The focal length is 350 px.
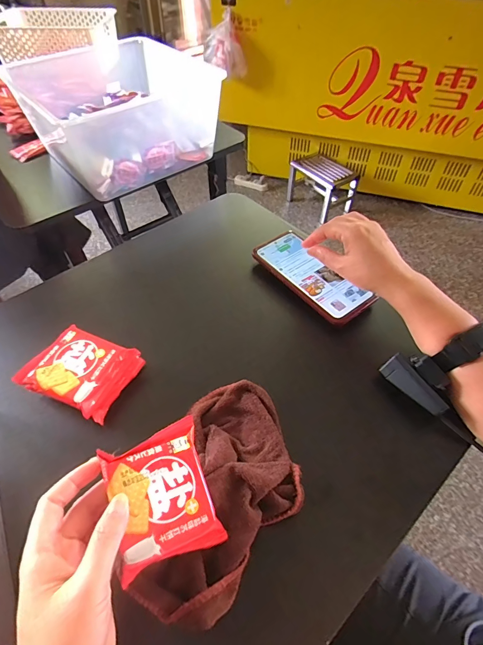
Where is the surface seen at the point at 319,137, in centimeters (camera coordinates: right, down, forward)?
(48.2, -113.8, 218.2)

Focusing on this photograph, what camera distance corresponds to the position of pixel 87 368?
0.36 meters

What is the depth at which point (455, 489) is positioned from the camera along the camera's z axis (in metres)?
1.03

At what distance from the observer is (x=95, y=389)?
349 millimetres

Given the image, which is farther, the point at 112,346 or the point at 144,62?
the point at 144,62

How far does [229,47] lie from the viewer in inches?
66.07

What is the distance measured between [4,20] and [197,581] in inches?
57.87

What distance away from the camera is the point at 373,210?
7.713ft

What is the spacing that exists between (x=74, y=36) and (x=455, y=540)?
5.533 feet

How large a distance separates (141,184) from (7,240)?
0.63 metres

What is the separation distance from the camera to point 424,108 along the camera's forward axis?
1859 mm

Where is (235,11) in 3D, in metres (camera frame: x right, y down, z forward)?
(-0.026, -1.423, 1.619)

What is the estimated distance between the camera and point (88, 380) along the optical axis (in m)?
0.35

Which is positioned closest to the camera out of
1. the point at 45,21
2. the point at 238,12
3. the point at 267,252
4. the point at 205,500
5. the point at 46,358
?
the point at 205,500

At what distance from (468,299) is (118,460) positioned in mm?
1918

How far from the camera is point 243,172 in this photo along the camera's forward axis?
242.9 centimetres

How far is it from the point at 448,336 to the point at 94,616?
0.37 metres

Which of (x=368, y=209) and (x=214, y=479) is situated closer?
(x=214, y=479)

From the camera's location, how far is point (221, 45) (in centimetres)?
167.5

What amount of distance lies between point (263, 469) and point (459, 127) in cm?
242.0

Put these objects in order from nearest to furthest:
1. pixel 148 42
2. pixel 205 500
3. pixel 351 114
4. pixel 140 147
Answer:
pixel 205 500 < pixel 140 147 < pixel 148 42 < pixel 351 114

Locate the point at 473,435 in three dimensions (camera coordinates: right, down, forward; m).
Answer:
(0.228, 0.111, 0.348)

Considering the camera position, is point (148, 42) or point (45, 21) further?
point (45, 21)
